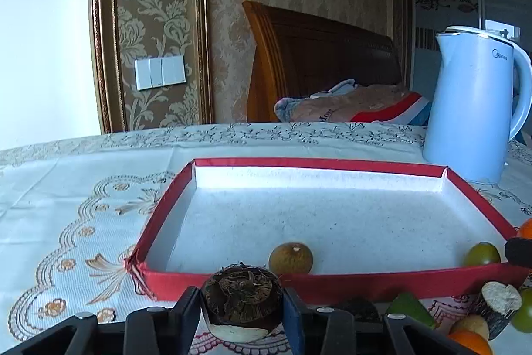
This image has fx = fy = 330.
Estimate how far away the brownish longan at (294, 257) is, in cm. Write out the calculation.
Real size ≈ 3.1 cm
Edge pixels: (269, 259), (313, 257)
Size in pixels = √((313 - 269)² + (259 - 257)²) = 44 px
Distance = focal length × real size / size in pixels = 330 × 3.1 / 44 = 23.2 cm
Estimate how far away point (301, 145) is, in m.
0.504
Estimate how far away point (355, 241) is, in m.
0.275
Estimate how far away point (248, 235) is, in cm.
28.8
